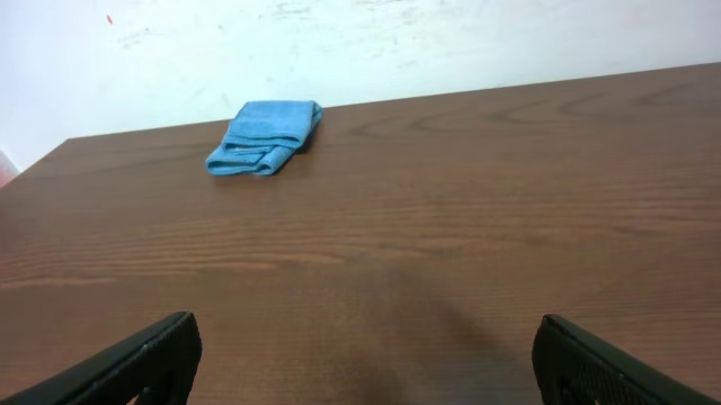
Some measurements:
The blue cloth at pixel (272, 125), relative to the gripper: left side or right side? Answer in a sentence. The answer is left.
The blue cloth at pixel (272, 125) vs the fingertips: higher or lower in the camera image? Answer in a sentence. In the camera image, the blue cloth at pixel (272, 125) appears higher than the fingertips.
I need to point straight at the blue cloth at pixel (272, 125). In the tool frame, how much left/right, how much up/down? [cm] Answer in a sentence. It's 12.3 centimeters to the left and 5.0 centimeters down.
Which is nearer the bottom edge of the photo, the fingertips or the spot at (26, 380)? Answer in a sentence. The spot at (26, 380) is nearer the bottom of the photo than the fingertips.
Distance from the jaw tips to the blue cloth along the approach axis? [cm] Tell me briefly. The blue cloth: 41.3 centimeters.
